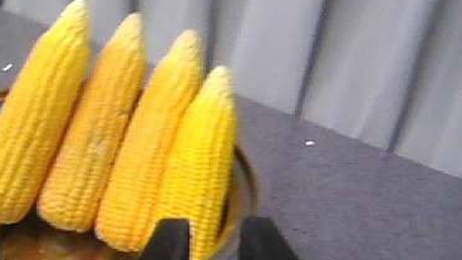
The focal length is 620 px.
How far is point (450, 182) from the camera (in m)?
0.752
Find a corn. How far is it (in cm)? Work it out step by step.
Location: (25, 135)
Endpoints: (3, 102), (65, 128)
Apparent span = √((65 - 3)² + (128 - 102)²) = 67 px
True span ≈ 4.7 cm
Distance from the camera = focal length × true span / apparent span = 620 × 4.7 / 67 = 43.5 cm
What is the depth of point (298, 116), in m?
0.821
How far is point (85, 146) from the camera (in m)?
0.463
